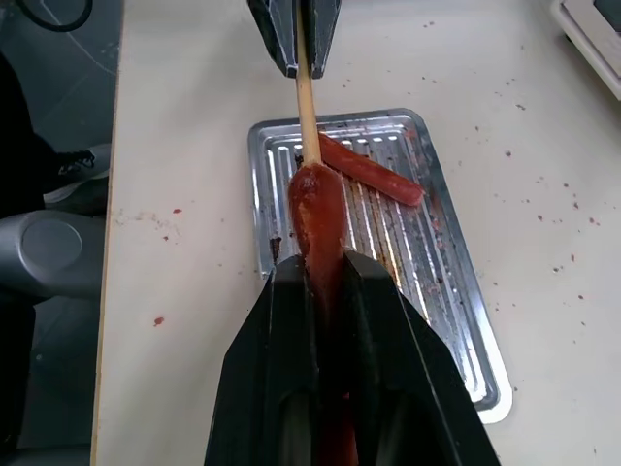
What distance is there between point column 232, row 180 and the sausage located at column 317, row 218? [mm] Leave out the unit.
197
In terms of distance to the camera, which is greater: point column 288, row 266 or point column 228, row 139?
point column 228, row 139
How far into the scene is point column 552, row 228, counting from the camera? [mm] Leave out the unit.
272
Is distance camera to the sausage located at column 317, row 218 smaller than 150 mm?
yes
Please compute the straight-line distance between point column 228, row 139 and point column 288, row 266. [mm] Leave out the unit.
223
